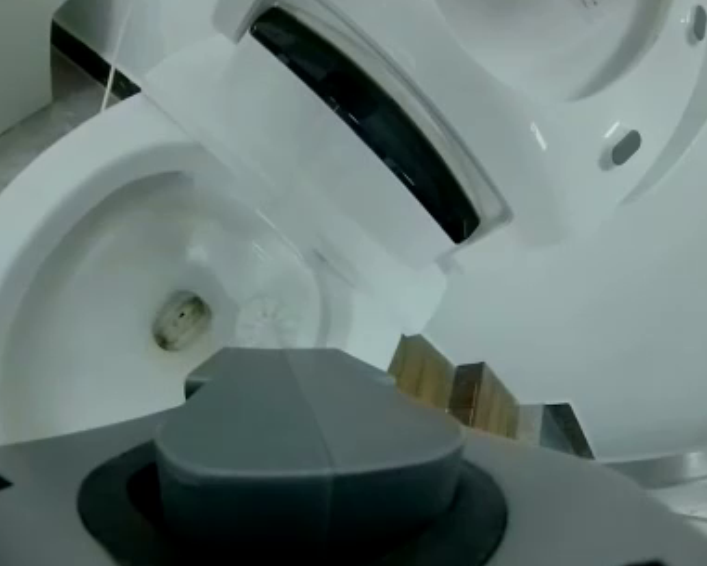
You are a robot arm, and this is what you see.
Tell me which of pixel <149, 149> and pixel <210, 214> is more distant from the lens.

pixel <210, 214>

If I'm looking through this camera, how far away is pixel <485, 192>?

26.9 centimetres

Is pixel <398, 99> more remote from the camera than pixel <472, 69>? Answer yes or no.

yes

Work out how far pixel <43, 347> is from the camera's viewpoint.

16.9 centimetres

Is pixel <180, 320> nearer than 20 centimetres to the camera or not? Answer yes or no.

no

